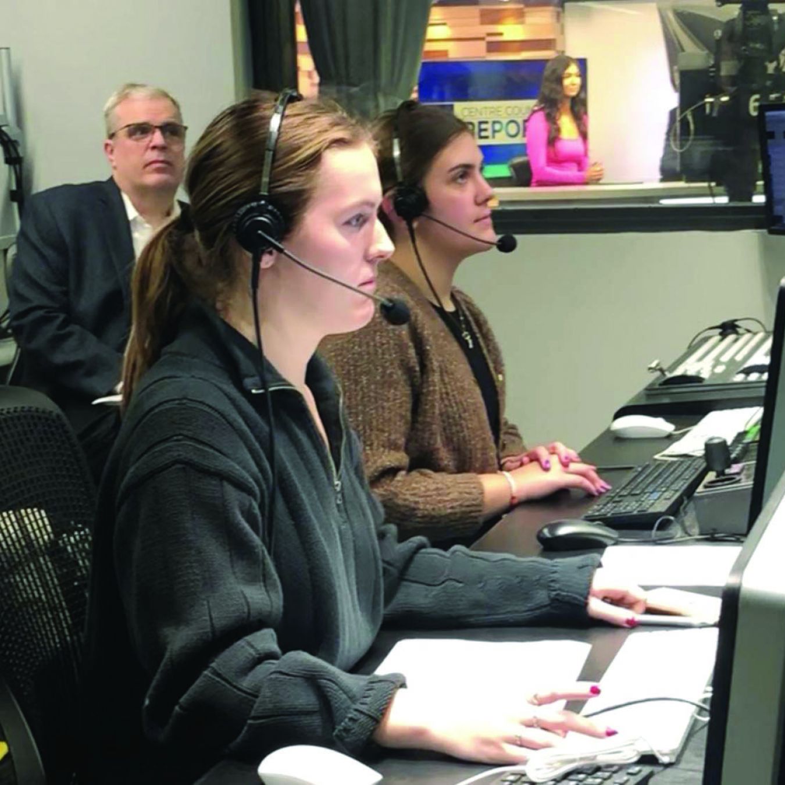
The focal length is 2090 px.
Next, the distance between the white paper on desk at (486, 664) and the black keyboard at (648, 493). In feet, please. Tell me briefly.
Just about 2.2 feet.
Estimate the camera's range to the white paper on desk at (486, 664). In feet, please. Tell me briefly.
I'd say 7.6 feet.
